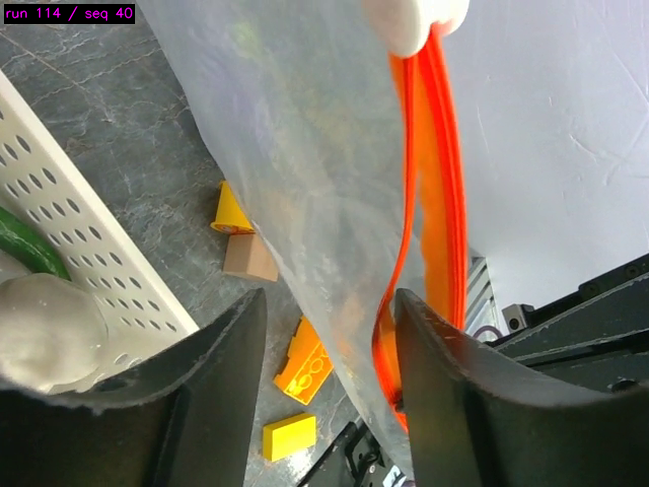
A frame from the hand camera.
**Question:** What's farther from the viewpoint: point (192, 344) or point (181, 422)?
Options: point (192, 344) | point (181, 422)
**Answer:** point (192, 344)

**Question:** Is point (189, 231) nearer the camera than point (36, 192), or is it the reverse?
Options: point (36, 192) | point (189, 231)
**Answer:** point (36, 192)

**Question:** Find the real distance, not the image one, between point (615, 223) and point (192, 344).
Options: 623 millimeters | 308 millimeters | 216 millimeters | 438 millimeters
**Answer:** 623 millimeters

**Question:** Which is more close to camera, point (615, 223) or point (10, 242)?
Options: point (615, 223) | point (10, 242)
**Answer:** point (10, 242)

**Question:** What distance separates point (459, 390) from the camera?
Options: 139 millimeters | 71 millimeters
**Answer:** 71 millimeters

